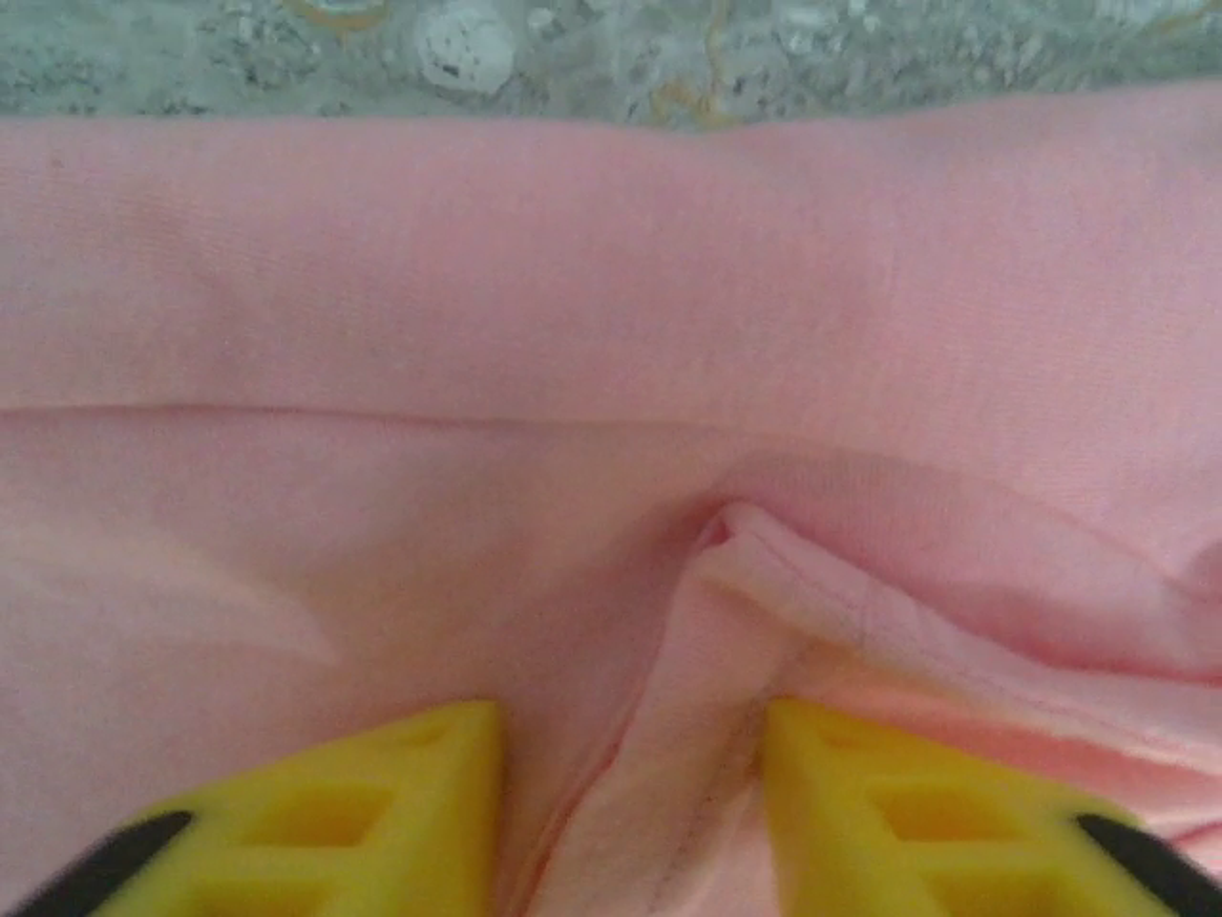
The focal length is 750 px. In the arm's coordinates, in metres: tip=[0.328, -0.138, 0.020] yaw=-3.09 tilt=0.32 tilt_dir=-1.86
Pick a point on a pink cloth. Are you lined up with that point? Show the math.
Pink cloth: pixel (625, 434)
Spot straight below the gripper: (630, 741)
Offset right in the image ≈ -0.001 m
Offset up in the image ≈ 0.039 m
Image right, in the arm's axes = (cos(yaw), sin(yaw)) = (cos(-3.09), sin(-3.09)) = (-0.999, -0.052)
Image up, in the arm's axes = (-sin(yaw), cos(yaw)) = (0.052, -0.999)
Move = offset right × image right + offset up × image up = -0.001 × (-0.999, -0.052) + 0.039 × (0.052, -0.999) = (0.003, -0.039) m
Target = tip + move = (0.328, -0.138) + (0.003, -0.039) = (0.331, -0.177) m
Length of the move = √(0.003² + (-0.039)²) = 0.039 m
Lined up (within 0.02 m)? 0.039 ≥ 0.02, so no
